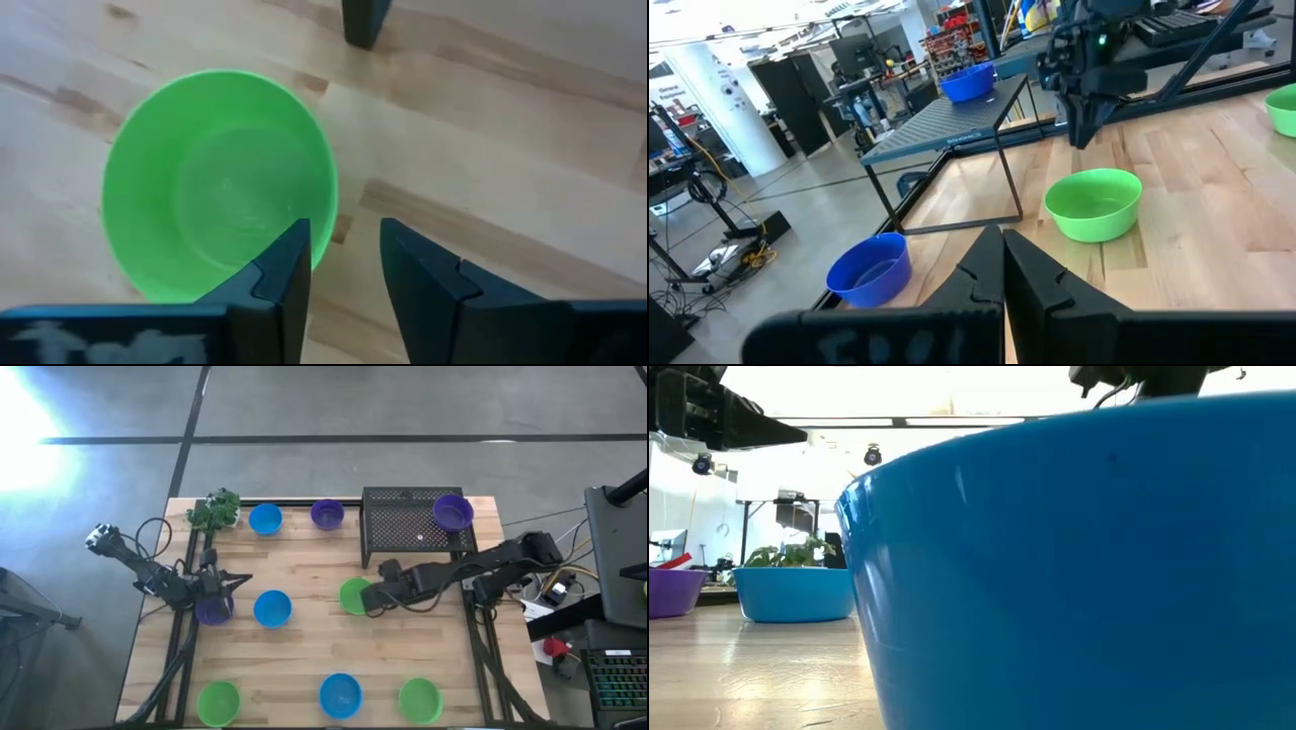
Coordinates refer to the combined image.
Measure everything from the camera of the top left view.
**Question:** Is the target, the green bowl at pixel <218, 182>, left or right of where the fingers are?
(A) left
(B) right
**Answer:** (A)

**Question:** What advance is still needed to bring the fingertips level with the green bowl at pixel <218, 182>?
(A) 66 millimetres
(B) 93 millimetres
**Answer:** (B)

